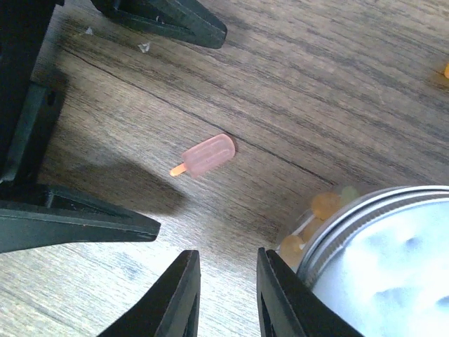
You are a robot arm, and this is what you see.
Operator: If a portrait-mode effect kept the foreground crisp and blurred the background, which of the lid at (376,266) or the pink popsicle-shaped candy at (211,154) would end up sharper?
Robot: the lid
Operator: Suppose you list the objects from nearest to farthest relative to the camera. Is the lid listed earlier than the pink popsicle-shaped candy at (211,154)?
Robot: yes
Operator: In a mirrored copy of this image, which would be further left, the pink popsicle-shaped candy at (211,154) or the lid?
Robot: the lid
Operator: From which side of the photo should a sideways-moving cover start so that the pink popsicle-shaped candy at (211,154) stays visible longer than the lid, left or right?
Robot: right
